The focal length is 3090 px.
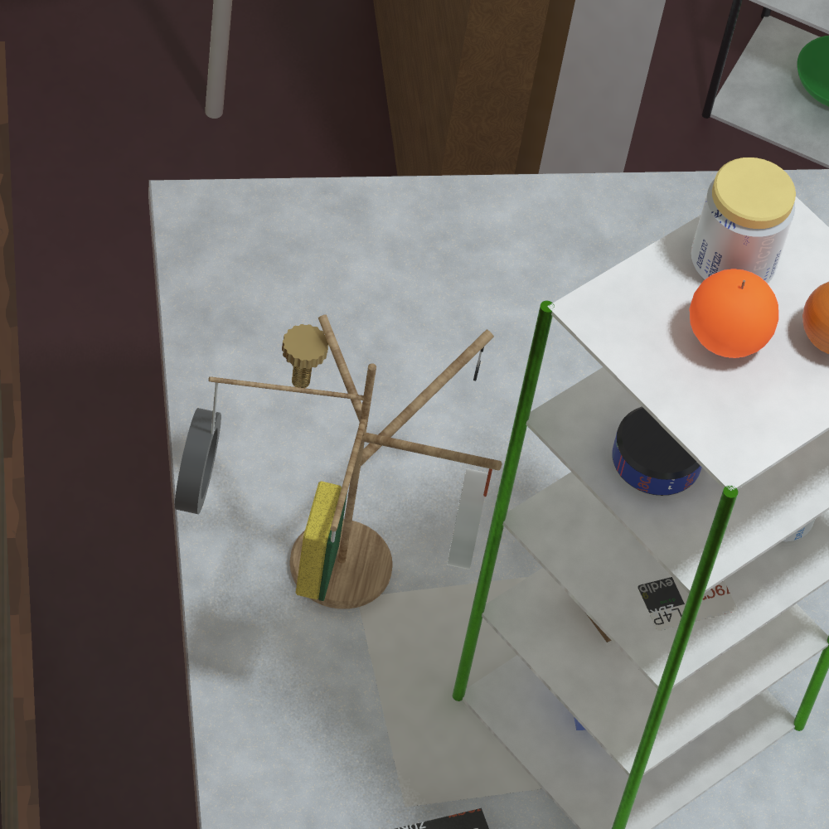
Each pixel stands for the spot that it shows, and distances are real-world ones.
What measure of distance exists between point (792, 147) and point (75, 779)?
1600 millimetres

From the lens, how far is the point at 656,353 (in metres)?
2.756

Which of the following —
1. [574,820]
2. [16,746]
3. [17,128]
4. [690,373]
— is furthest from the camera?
[17,128]

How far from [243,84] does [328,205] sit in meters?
1.206

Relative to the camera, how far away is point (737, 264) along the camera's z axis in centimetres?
276.8

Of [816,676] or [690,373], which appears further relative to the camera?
[816,676]

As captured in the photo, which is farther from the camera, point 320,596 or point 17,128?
point 17,128

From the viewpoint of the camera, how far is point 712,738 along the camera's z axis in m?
3.322

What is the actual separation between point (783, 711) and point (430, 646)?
38.9 cm

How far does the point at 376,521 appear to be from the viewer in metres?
3.448

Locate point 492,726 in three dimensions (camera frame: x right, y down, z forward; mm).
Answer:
(84, 333, 3302)

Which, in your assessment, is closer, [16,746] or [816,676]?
[16,746]

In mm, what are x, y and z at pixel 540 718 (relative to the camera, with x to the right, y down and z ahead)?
(135, 326, 3314)

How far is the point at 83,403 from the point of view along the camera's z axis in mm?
4479

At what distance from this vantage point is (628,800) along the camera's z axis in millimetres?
3108

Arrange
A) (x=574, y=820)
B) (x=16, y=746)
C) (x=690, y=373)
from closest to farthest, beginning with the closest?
1. (x=690, y=373)
2. (x=16, y=746)
3. (x=574, y=820)

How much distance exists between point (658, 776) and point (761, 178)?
0.804 meters

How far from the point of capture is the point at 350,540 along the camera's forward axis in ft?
11.194

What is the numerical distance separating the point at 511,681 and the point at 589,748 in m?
0.113

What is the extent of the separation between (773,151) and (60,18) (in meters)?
1.151

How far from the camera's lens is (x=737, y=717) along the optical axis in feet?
10.961

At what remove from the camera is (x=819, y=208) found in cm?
378.7

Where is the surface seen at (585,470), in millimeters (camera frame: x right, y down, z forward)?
(160, 52, 2882)
